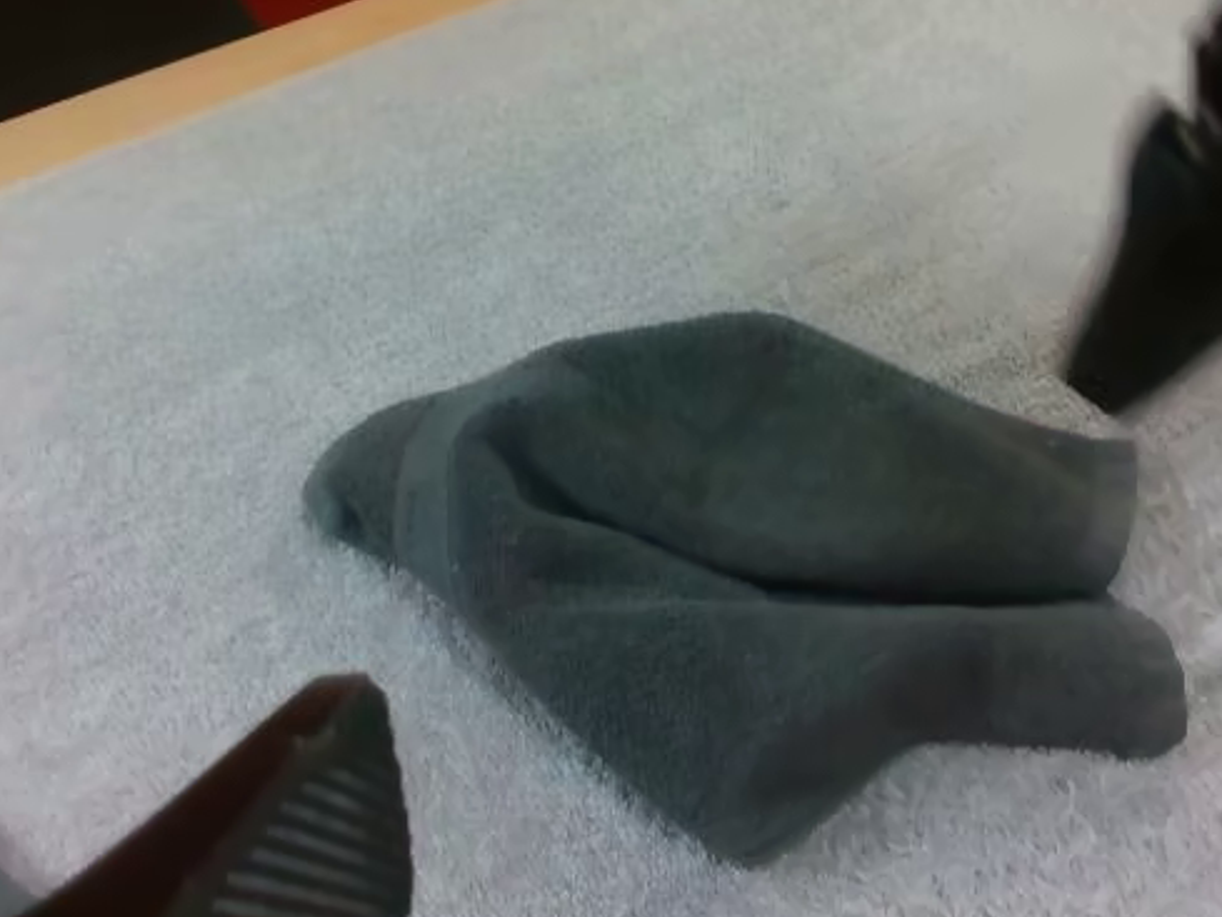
(1) width check, the towel at pixel (770, 563) vs 20cm: is it wider
(yes/no)
Solution: no
(2) Tell me the actual length of the towel at pixel (770, 563). (Unit: centimeters)
Solution: 21.7cm
(3) what depth is the towel at pixel (770, 563) at
(Unit: centimeters)
Solution: 45.5cm
